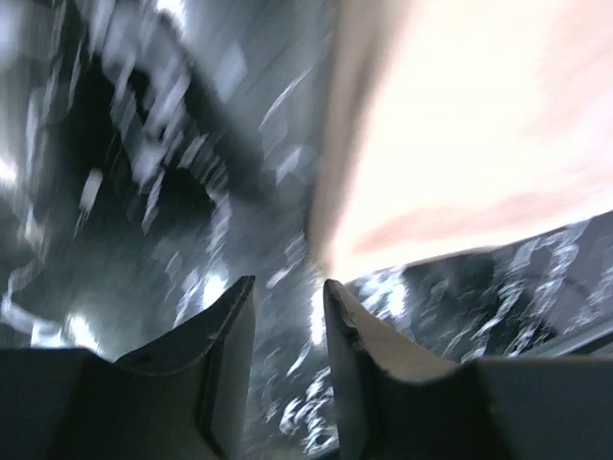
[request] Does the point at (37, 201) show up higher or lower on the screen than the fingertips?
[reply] higher
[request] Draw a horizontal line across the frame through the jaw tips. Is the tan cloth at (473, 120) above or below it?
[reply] above
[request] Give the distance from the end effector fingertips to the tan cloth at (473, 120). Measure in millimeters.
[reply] 111
